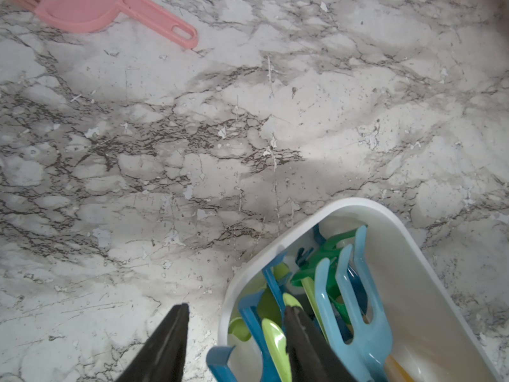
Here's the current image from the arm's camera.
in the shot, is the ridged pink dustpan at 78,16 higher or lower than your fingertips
higher
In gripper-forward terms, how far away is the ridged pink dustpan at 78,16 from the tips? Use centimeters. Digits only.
19
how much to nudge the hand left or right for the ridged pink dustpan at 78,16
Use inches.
6 to the left
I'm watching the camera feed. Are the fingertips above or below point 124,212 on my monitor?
below
